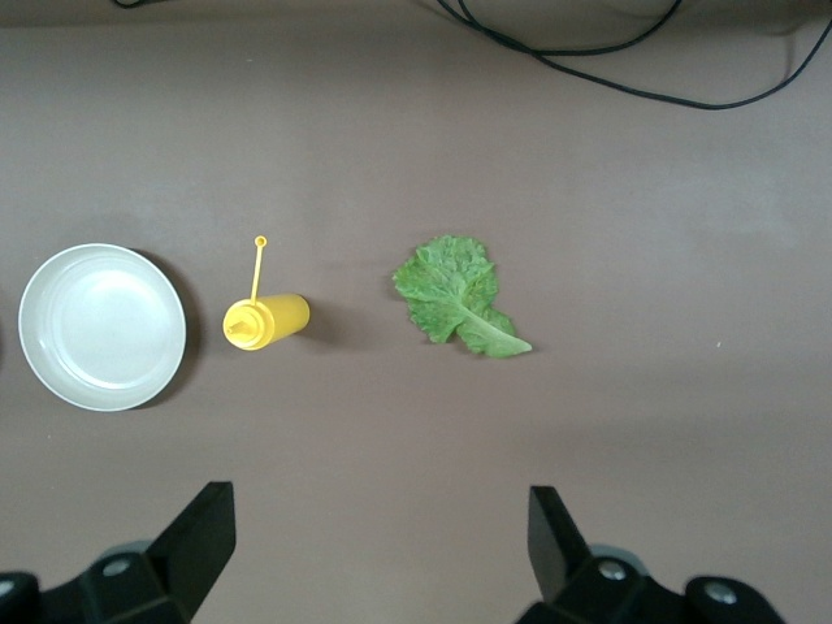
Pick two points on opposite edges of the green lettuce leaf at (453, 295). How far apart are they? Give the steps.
True size ≈ 14.1 cm
Edge pixels: (429, 242), (480, 353)
Size in pixels = sqrt((480 - 429)^2 + (353 - 242)^2) = 122 px
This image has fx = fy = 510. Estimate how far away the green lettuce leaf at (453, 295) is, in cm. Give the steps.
Distance from the camera = focal length * true size / size in pixels = 510 * 14.1 / 122 = 58.9 cm
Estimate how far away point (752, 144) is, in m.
0.572
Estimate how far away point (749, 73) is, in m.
0.566
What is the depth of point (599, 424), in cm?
60.3
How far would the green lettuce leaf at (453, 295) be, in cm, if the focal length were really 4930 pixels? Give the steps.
Distance from the camera = focal length * true size / size in pixels = 4930 * 14.1 / 122 = 569.8 cm
